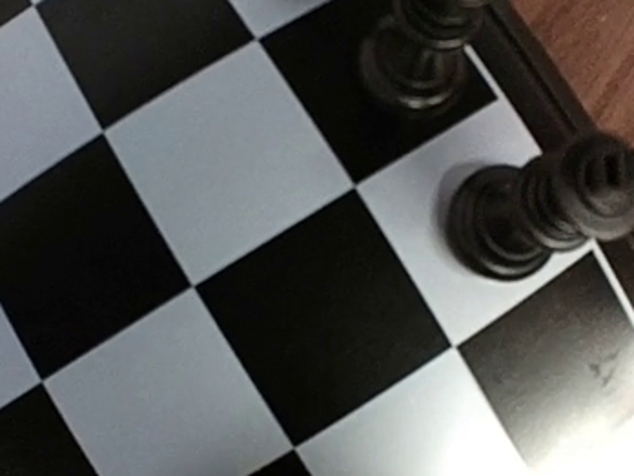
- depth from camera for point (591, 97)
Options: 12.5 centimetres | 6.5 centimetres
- 12.5 centimetres
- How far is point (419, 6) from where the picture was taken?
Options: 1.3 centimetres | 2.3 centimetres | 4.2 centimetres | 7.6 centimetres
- 7.6 centimetres
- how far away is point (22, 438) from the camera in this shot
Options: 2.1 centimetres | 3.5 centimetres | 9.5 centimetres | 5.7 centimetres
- 9.5 centimetres
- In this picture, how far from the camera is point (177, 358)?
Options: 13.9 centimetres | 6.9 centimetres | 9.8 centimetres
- 9.8 centimetres
